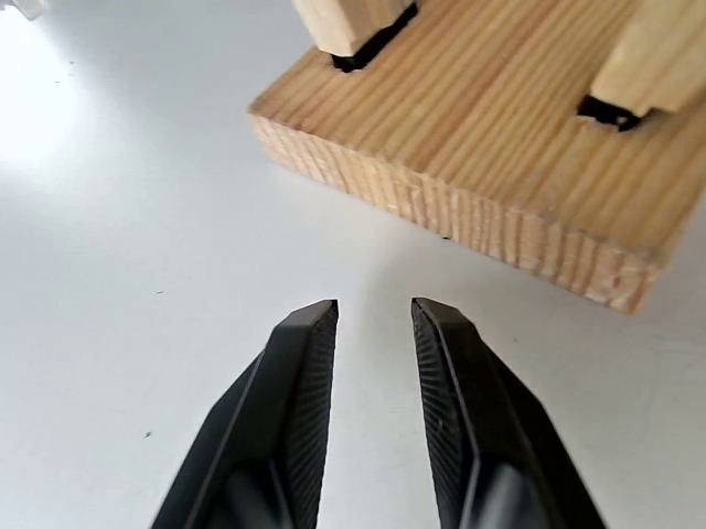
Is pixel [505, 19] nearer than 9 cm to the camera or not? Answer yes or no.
no
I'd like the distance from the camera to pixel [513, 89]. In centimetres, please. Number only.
12
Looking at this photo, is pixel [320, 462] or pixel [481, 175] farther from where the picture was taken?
pixel [481, 175]
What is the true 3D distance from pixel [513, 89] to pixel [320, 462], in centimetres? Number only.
13
